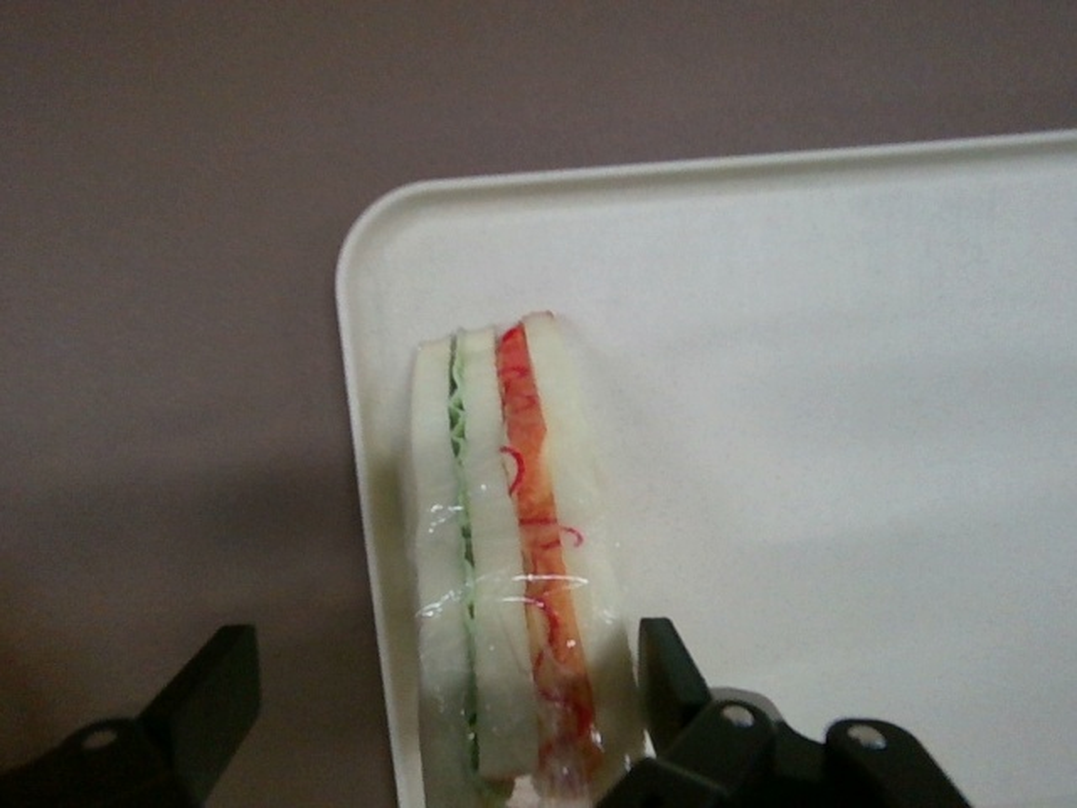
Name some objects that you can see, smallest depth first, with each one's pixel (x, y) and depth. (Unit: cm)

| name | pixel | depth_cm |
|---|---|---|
| wrapped sandwich | [527, 696] | 14.1 |
| white tray | [833, 394] | 23.5 |

